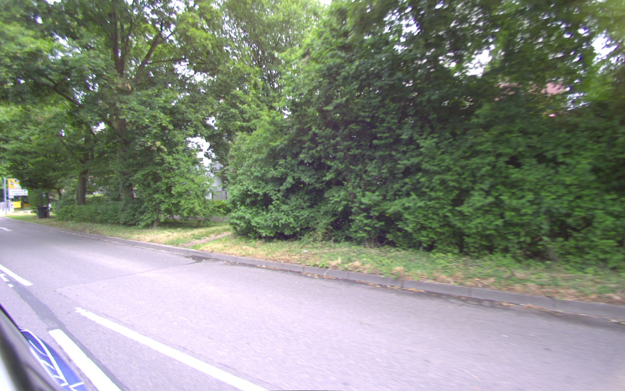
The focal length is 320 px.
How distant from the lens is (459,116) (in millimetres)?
6477

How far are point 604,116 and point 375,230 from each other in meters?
4.24

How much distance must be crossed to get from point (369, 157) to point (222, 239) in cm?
627

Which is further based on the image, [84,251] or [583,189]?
[84,251]

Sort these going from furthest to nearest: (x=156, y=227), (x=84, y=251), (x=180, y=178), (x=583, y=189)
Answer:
(x=156, y=227) → (x=180, y=178) → (x=84, y=251) → (x=583, y=189)

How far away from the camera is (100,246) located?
11556 mm

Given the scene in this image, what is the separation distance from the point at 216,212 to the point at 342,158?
831 cm

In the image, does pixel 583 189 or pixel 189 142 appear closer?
pixel 583 189

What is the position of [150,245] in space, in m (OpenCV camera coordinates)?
(-4.96, 1.57, 10.26)

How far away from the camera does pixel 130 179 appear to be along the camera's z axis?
15.1 metres

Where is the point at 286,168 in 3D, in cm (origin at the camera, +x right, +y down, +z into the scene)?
(-54, -65, 843)

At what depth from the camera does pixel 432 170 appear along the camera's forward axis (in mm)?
6301

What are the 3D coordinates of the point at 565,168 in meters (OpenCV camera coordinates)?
(4.18, -0.40, 5.25)

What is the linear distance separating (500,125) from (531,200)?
54.4 inches

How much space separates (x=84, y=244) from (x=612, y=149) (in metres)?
15.1

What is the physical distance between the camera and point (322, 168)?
933 cm

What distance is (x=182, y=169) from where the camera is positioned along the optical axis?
1217 cm

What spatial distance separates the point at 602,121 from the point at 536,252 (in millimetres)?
2263

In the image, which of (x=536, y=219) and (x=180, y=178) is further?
(x=180, y=178)

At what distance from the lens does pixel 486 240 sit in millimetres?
5877

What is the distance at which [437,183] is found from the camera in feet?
19.9

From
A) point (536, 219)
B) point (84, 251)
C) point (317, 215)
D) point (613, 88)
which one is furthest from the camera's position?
point (84, 251)

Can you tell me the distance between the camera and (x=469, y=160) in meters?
5.72
